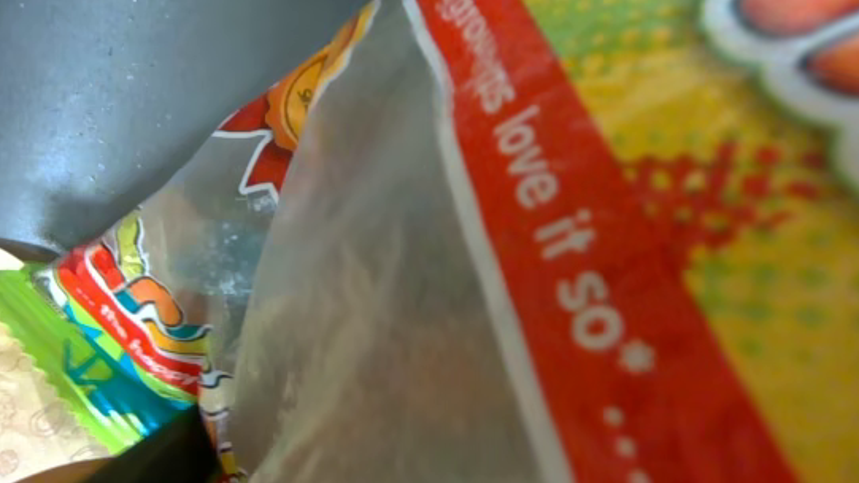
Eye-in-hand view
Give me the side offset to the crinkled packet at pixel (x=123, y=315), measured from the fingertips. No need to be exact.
left 5 centimeters
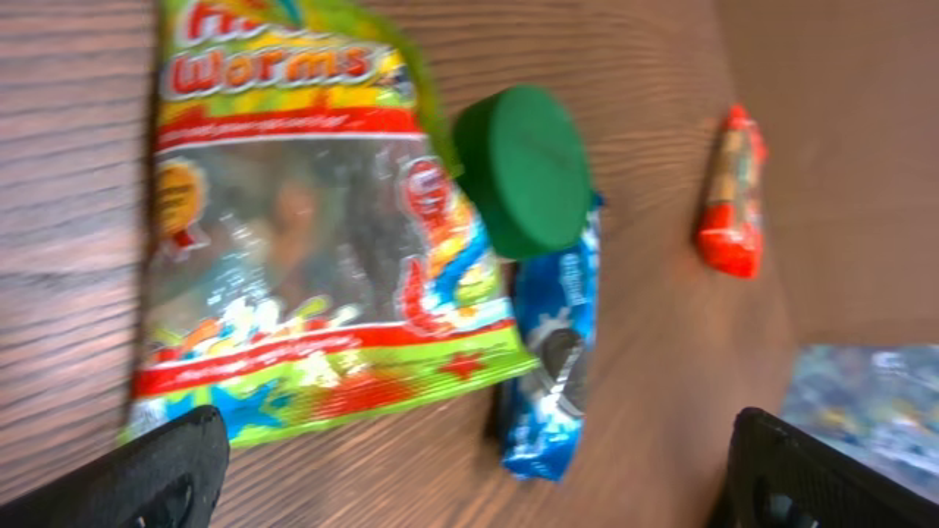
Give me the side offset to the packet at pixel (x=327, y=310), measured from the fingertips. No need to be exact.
left 5 centimeters
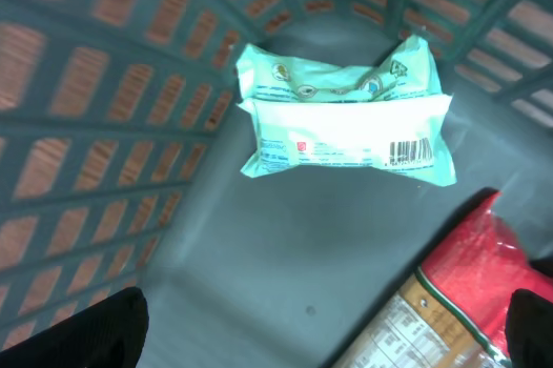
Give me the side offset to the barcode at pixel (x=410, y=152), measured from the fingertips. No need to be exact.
right 5 centimeters
